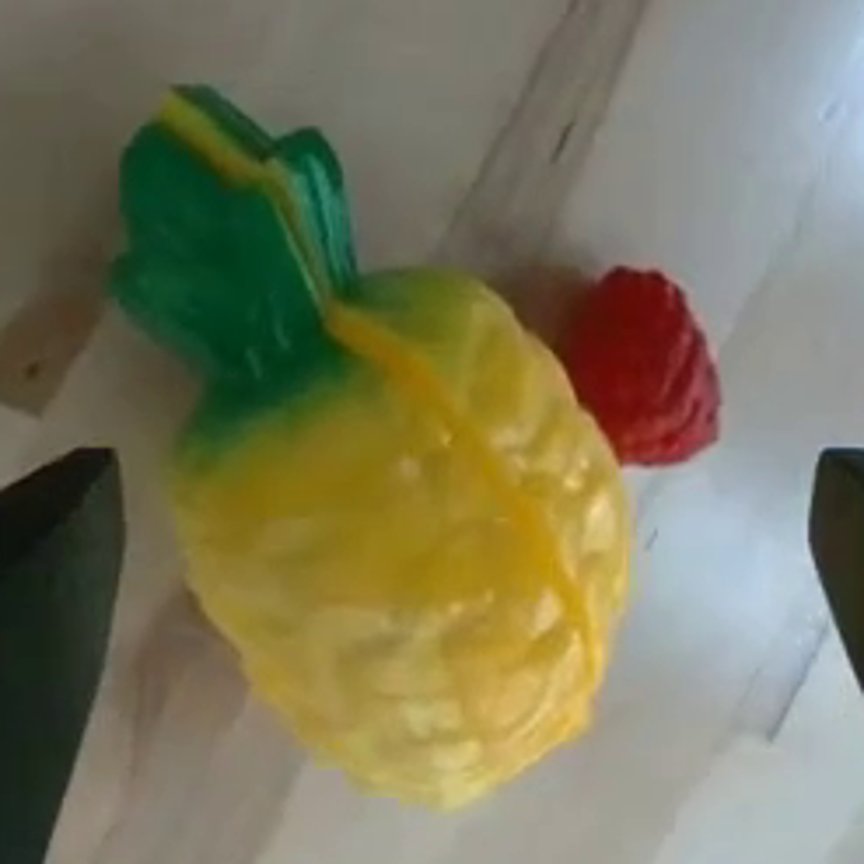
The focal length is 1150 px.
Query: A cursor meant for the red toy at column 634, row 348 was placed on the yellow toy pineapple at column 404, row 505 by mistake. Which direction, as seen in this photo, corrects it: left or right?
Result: right
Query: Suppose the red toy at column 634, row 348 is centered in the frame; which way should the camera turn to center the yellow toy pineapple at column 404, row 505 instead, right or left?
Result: left
